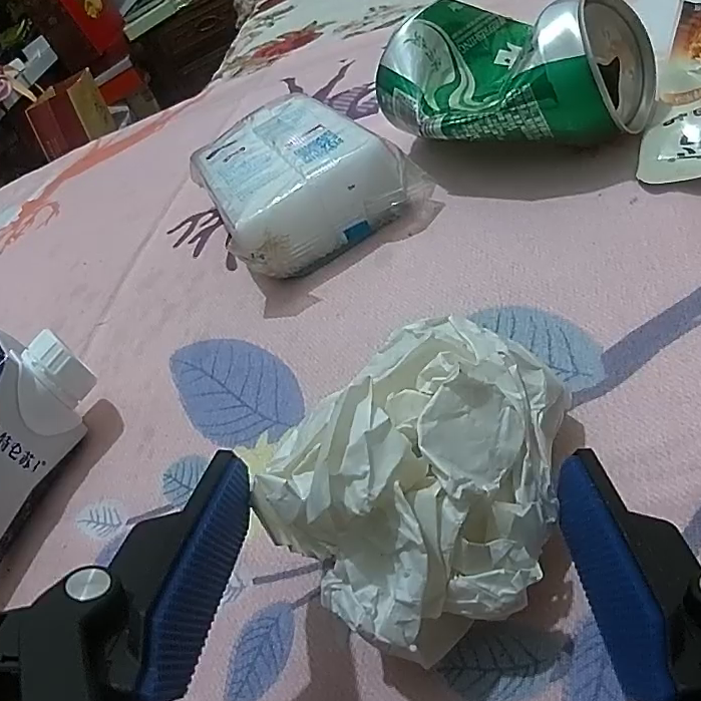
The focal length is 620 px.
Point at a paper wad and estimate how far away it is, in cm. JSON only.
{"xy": [415, 480], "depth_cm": 10.5}
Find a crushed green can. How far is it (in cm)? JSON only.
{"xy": [460, 68], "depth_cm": 22.9}
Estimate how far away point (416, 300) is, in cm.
19.7
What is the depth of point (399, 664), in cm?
11.9
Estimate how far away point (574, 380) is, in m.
0.154
